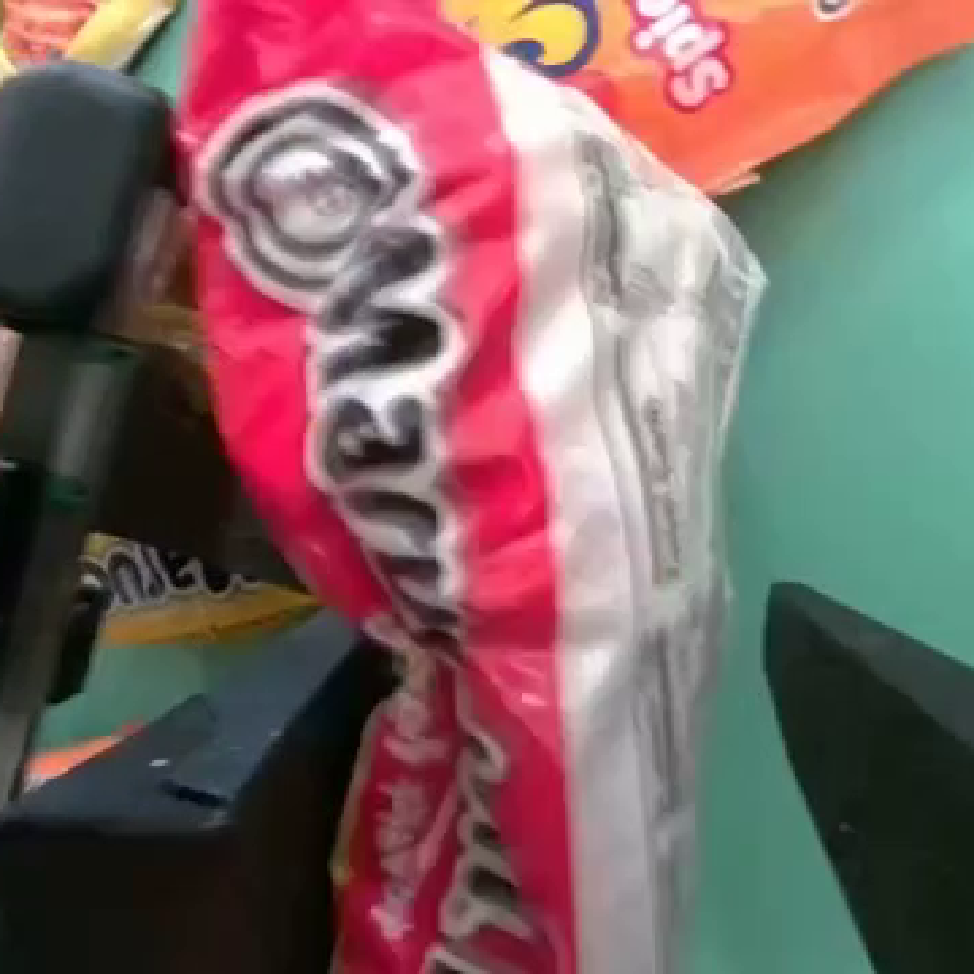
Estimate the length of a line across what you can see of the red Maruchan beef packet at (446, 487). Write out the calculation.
Real size ≈ 4.3 cm
Edges: (247, 487), (712, 487)
Apparent size = 712 - 247 = 465 px
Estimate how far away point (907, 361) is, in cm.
14.1
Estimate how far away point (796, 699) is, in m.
0.101
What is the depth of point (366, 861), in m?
0.081
